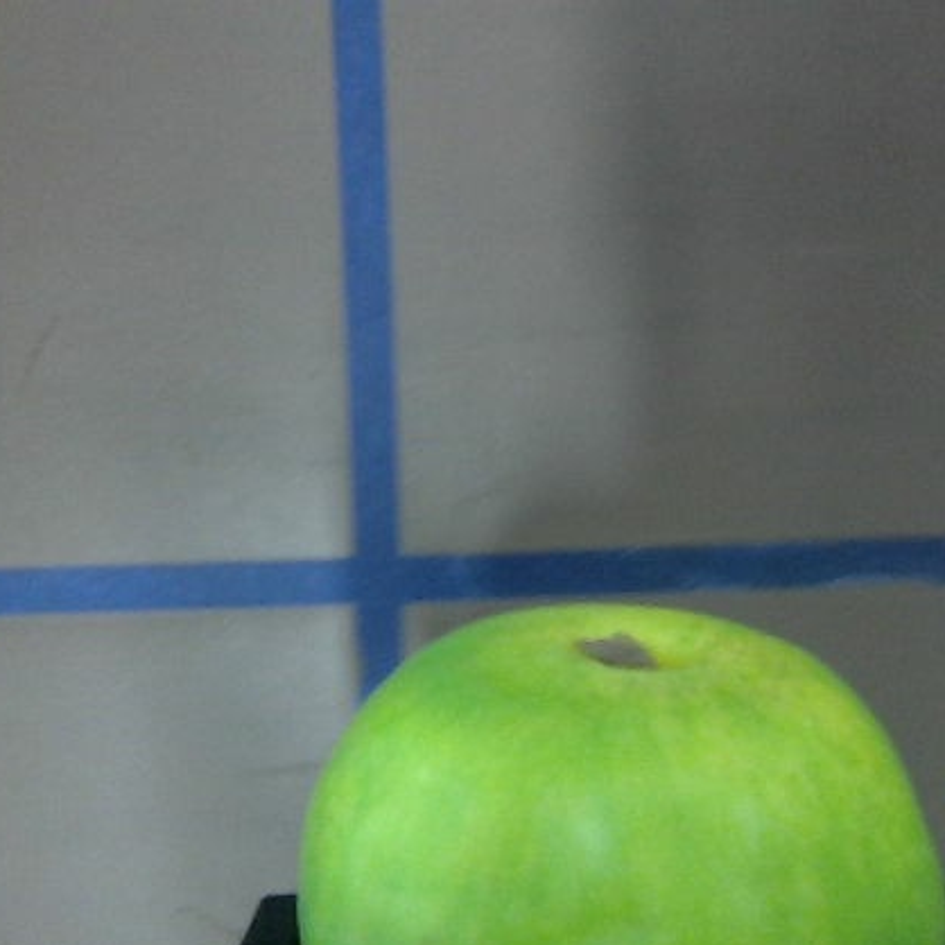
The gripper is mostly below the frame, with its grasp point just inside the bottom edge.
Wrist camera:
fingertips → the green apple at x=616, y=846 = 4.1 cm
